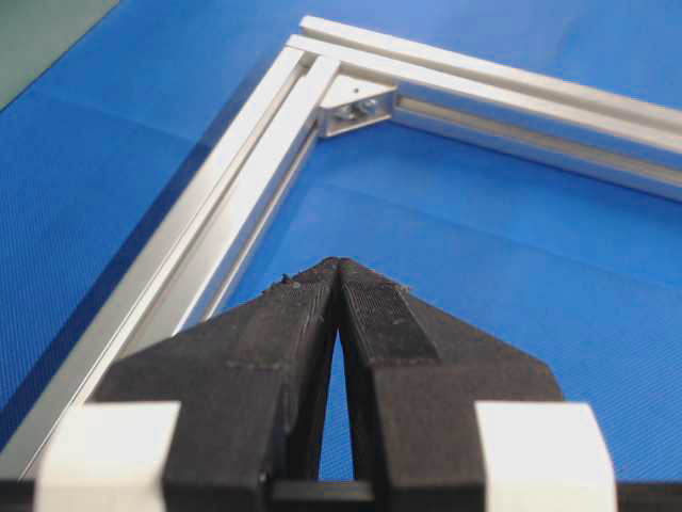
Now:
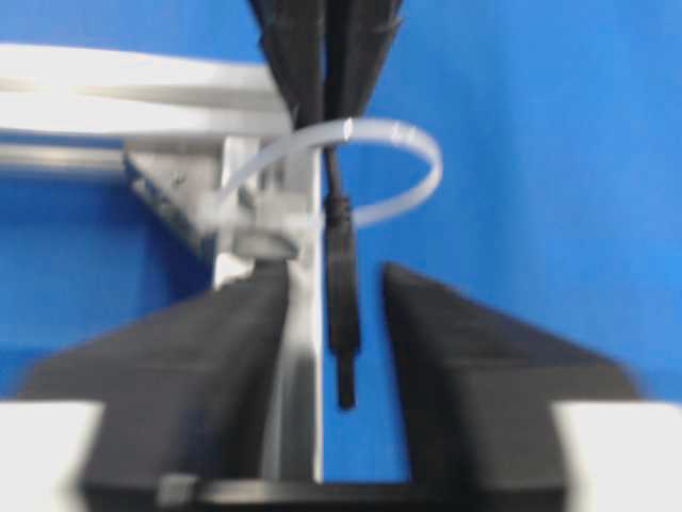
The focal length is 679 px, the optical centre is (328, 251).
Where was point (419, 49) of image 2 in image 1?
out of view
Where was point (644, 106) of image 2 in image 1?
out of view
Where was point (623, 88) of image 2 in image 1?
out of view
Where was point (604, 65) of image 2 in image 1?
out of view
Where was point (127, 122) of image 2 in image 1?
out of view
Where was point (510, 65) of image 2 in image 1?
out of view
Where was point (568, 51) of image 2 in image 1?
out of view
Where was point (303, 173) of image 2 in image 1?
out of view
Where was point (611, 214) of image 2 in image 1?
out of view
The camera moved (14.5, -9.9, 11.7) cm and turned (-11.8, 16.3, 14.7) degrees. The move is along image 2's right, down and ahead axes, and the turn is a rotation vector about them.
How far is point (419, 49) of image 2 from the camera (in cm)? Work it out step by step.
Same point in image 1: out of view, so can't triangulate
Estimated depth: about 27.4 cm
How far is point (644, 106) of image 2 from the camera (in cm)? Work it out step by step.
Same point in image 1: out of view, so can't triangulate
Estimated depth: about 27.8 cm
